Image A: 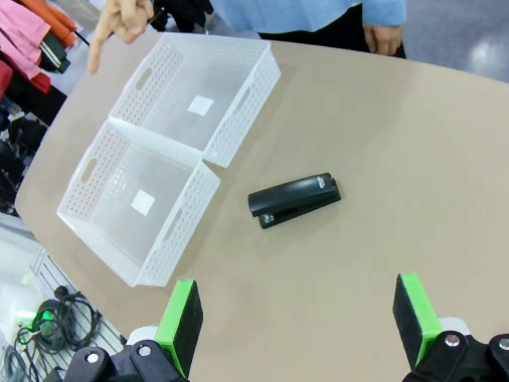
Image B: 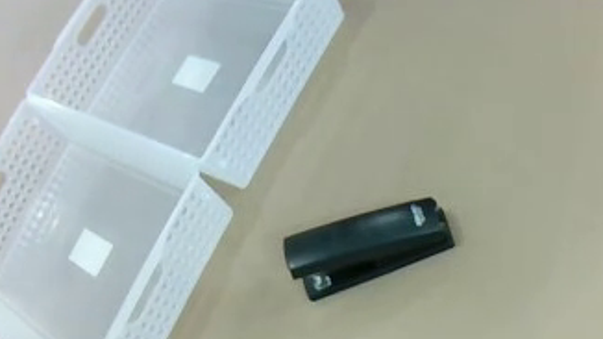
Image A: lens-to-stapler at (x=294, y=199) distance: 18.2 inches
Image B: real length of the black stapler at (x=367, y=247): 4.5 inches
